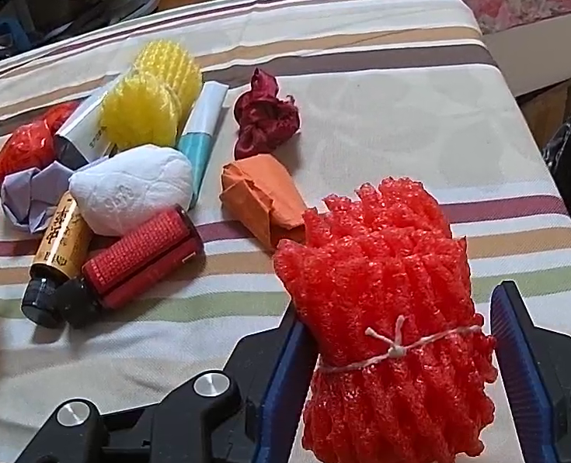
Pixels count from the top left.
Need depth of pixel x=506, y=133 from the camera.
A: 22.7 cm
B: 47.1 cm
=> A
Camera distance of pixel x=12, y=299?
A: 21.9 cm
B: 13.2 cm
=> A
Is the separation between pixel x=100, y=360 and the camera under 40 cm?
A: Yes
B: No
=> A
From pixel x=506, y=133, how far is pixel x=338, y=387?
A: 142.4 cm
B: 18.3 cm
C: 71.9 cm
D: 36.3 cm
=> B
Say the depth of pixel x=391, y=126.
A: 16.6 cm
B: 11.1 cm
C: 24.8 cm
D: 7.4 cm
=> C
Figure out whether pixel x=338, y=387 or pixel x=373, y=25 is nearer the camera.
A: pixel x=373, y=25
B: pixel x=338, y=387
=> B
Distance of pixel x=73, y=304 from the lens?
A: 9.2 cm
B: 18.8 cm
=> B
